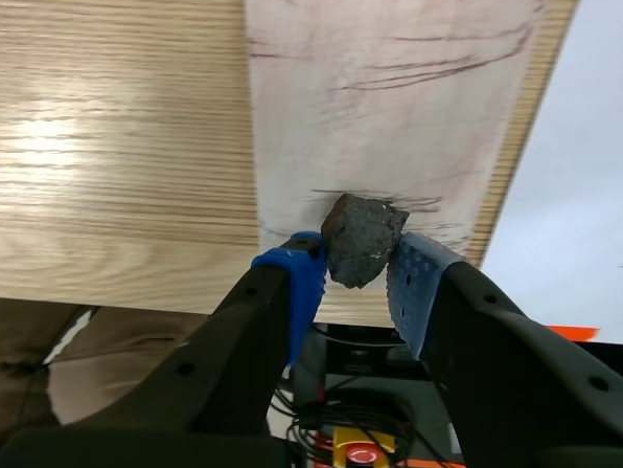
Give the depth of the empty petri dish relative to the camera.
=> No empty petri dish in view, so I can't say.
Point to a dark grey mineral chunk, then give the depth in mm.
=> (362, 237), 128 millimetres
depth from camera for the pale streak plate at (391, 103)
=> 95 millimetres
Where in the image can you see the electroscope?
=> I can't spot any electroscope.
